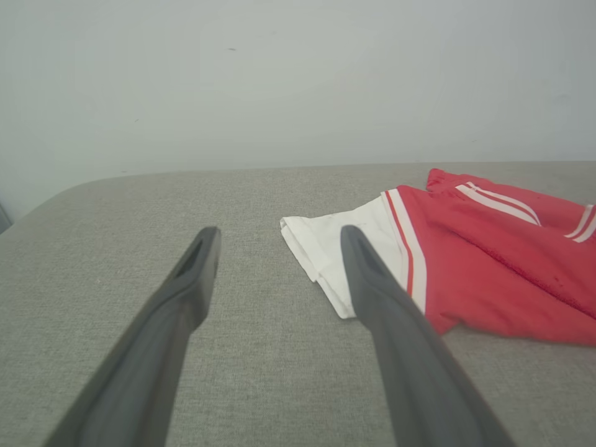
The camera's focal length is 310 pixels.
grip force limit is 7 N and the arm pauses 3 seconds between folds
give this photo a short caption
gripper reaching toward crumpled clothing
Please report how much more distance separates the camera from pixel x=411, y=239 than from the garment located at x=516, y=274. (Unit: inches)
Roughly 1.8 inches
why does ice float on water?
ice floats because it's less dense than liquid water.
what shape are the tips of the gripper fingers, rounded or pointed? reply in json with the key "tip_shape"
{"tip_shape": "rounded"}
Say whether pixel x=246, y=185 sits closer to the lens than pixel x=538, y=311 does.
No
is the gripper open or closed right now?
the gripper is open.
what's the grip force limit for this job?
7 N
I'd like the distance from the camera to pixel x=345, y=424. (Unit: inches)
Roughly 7.0 inches
